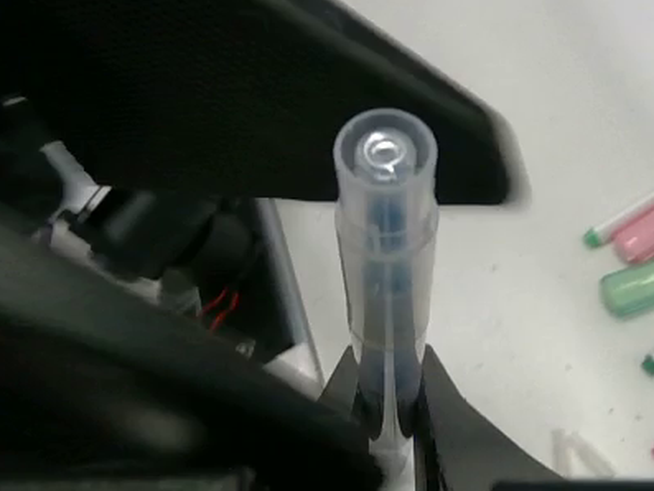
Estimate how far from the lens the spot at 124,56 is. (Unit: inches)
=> 3.2 inches
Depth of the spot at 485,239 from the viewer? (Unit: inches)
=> 17.8 inches
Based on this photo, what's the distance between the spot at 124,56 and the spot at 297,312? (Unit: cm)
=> 43.0 centimetres
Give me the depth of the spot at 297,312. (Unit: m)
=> 0.505 metres
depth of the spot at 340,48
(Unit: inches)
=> 2.7 inches
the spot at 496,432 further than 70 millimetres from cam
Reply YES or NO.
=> YES
